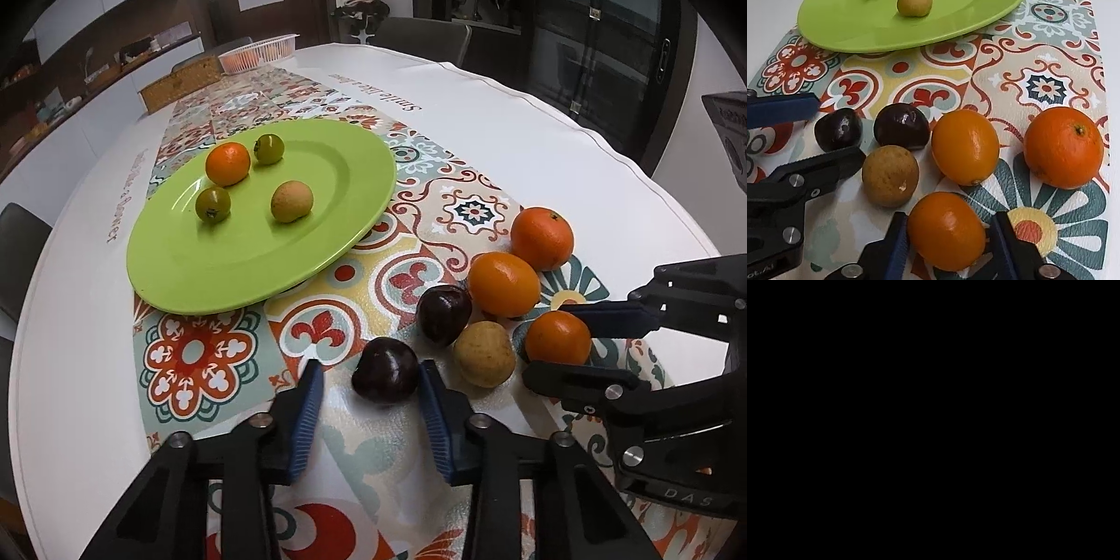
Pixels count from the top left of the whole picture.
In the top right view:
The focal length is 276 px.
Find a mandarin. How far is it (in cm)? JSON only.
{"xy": [946, 230], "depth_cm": 10.5}
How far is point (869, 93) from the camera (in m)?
0.176
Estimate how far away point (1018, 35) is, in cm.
19.4
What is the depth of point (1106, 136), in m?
0.147
